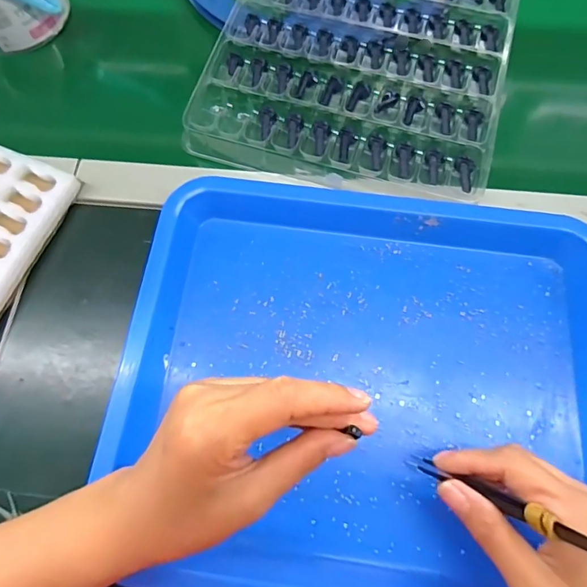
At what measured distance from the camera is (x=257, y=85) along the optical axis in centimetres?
37.6

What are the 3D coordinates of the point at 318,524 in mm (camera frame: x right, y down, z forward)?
(15, 143, 311)

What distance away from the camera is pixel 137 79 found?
0.556 meters

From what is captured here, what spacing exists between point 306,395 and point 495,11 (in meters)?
0.395

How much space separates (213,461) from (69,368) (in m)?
0.186

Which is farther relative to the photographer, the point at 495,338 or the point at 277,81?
the point at 277,81

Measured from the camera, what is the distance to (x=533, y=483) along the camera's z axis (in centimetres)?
24.9

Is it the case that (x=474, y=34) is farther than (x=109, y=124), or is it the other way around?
(x=109, y=124)

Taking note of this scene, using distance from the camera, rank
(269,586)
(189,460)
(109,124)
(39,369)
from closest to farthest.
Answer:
(189,460), (269,586), (39,369), (109,124)

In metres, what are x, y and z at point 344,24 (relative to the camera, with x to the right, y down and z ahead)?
(0.048, -0.250, 0.390)

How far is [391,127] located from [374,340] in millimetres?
177

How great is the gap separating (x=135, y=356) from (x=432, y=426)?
0.677 ft

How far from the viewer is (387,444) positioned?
0.323 m

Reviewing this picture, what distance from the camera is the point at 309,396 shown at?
0.701 feet

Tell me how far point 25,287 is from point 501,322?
367mm

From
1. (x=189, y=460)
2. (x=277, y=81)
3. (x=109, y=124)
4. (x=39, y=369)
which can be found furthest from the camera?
(x=109, y=124)

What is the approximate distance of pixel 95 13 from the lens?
1.580 feet

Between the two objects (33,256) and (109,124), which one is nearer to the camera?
(33,256)

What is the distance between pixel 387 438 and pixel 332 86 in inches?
11.18

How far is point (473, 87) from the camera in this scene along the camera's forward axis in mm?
375

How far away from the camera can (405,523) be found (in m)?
0.311

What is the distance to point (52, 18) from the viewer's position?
16.42 inches

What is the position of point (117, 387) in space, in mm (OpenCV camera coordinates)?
(-115, 60, 306)
